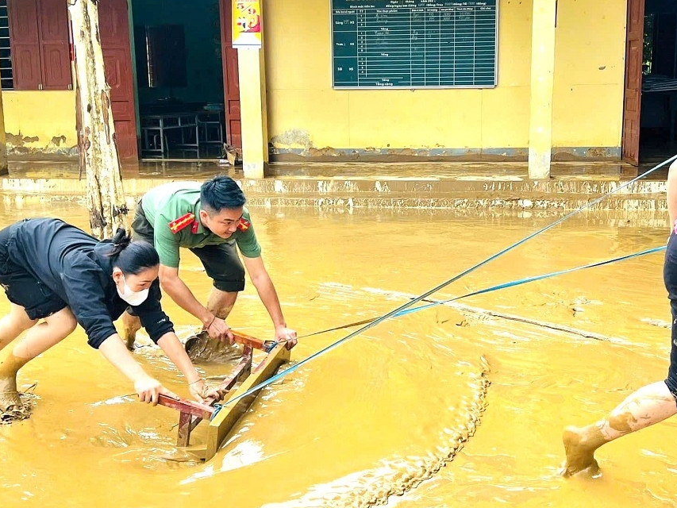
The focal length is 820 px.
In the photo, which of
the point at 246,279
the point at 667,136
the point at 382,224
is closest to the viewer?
the point at 246,279

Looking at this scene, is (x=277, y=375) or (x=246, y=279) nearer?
(x=277, y=375)

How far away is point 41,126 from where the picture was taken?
1245cm

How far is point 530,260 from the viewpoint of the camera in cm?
679

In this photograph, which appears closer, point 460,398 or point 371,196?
point 460,398

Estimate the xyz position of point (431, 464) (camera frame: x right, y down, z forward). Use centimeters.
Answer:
(39, 88, 343)

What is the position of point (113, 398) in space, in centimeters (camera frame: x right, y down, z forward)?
(-112, 72, 417)

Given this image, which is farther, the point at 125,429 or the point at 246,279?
the point at 246,279

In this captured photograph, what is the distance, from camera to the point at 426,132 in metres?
11.8

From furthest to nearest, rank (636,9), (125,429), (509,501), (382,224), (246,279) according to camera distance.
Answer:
(636,9) > (382,224) > (246,279) > (125,429) > (509,501)

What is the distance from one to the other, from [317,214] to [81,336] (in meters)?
4.46

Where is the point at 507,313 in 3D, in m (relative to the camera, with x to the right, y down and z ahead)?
(1.11, 0.39, 5.37)

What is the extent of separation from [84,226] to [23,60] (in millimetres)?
4975

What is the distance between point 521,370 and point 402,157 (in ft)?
25.4

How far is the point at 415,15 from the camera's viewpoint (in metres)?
11.4

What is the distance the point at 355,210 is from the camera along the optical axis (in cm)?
951

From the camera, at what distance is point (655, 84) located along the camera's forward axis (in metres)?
13.6

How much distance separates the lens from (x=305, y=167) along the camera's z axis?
37.5 ft

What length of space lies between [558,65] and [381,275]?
241 inches

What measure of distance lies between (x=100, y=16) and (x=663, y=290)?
9.06m

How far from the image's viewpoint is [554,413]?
388 centimetres

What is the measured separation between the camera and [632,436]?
3.62 m

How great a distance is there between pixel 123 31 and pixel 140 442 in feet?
31.0
